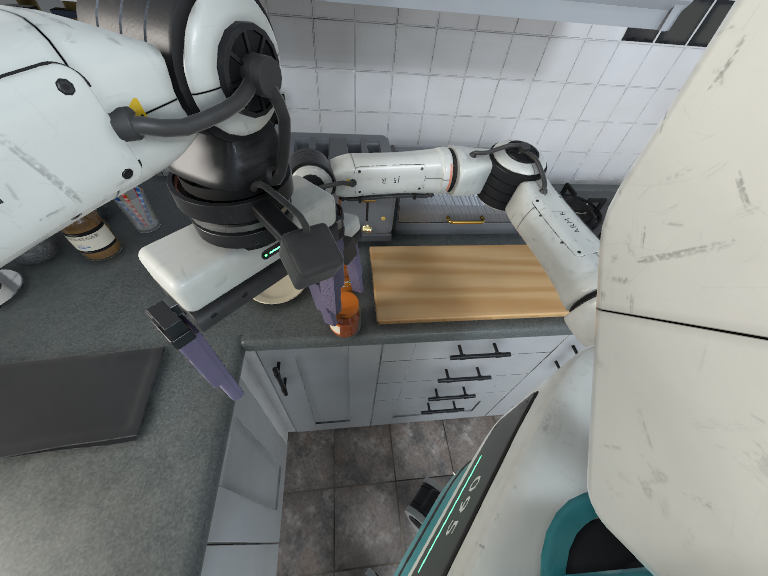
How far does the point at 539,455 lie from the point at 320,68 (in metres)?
0.945

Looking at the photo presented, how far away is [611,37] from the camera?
0.811 meters

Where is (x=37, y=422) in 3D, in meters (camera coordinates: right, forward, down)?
(-0.568, 0.506, 0.220)

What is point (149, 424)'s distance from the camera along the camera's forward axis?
526mm

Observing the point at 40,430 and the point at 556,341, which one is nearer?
the point at 40,430

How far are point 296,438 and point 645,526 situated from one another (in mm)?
1458

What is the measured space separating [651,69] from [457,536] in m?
1.262

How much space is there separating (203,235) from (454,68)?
2.952ft

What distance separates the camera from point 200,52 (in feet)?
0.380

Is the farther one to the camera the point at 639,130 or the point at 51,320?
the point at 639,130

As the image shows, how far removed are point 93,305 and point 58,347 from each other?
101mm

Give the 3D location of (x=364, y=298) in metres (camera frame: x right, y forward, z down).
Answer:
(-0.046, 0.732, 0.025)

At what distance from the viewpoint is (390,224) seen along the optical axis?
0.811 meters

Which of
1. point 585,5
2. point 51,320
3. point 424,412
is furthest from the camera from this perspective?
point 424,412

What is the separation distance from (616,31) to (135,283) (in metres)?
1.347

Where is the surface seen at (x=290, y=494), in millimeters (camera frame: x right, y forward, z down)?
(-372, 1230, 822)

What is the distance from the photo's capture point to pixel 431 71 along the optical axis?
830mm

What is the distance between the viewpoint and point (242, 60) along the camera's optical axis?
0.417 ft

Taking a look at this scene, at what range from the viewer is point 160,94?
11.4 cm

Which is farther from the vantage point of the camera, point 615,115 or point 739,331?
point 615,115

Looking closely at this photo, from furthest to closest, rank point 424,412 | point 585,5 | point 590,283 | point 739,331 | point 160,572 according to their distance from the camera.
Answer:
point 424,412 > point 585,5 > point 160,572 > point 590,283 > point 739,331

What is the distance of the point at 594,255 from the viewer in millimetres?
369

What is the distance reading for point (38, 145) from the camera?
90mm
